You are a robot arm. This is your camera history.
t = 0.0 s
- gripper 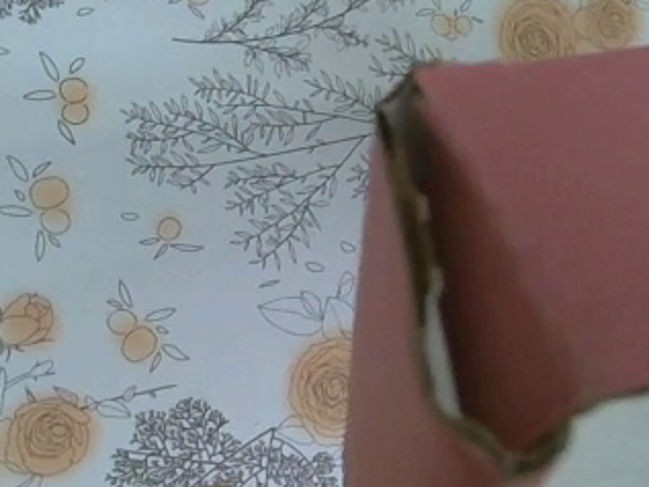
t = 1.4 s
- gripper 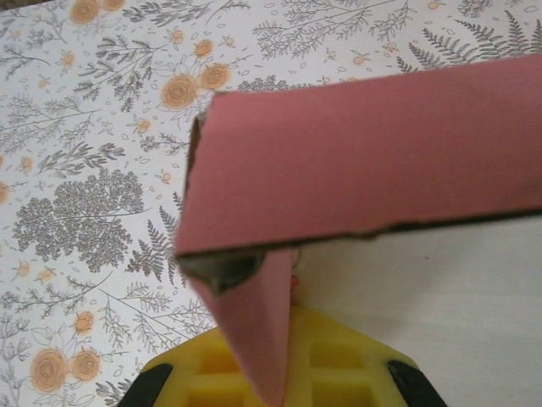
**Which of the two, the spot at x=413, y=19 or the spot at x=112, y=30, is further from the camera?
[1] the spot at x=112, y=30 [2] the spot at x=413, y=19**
[1] the spot at x=112, y=30

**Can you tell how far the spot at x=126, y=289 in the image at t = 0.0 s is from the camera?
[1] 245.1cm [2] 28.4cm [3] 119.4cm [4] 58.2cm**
[2] 28.4cm

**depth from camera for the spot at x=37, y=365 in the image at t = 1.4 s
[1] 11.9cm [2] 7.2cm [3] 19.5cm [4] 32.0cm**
[4] 32.0cm

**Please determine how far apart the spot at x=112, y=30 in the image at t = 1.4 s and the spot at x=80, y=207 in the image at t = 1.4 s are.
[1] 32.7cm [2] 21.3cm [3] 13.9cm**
[2] 21.3cm

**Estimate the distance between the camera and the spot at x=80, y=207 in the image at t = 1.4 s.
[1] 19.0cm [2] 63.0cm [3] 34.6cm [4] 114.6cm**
[3] 34.6cm

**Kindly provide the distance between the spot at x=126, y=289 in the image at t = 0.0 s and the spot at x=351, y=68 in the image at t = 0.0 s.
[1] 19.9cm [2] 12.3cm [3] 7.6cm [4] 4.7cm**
[2] 12.3cm

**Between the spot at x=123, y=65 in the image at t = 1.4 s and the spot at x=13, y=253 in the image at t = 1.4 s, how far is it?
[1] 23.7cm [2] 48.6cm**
[1] 23.7cm

